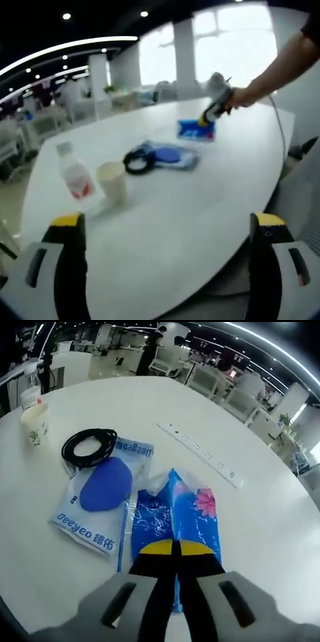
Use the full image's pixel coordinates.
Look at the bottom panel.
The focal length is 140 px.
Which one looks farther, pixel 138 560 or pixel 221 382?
pixel 221 382

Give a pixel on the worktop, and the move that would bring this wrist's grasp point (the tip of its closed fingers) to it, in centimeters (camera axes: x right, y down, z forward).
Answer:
(260, 515), offset (23.7, 3.9, 16.9)

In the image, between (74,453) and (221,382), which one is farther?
(221,382)

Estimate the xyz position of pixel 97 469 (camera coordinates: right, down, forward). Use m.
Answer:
(-0.110, -0.021, 0.228)

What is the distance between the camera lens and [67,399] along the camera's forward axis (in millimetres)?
349

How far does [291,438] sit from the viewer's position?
181.8cm

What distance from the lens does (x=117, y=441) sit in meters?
0.271

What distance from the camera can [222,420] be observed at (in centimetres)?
58.4

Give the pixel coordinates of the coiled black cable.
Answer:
(88, 446)

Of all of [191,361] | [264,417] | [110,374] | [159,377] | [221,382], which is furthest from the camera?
[110,374]

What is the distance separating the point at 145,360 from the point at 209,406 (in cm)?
306.6

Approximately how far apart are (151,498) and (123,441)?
162mm

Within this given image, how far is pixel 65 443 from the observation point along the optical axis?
23.2cm

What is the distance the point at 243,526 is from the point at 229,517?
4.4 centimetres

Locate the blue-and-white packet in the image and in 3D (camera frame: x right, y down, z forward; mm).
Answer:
(104, 496), at (-86, 22, 206)

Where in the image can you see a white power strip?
(200, 455)

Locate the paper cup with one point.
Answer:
(35,423)

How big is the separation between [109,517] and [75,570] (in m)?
0.098

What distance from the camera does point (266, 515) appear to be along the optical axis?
0.988 ft

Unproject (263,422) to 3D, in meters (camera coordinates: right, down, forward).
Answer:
(1.980, -1.160, 2.016)

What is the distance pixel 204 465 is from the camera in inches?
13.21

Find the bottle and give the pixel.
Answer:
[33,391]

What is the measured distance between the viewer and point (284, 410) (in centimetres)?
292.2
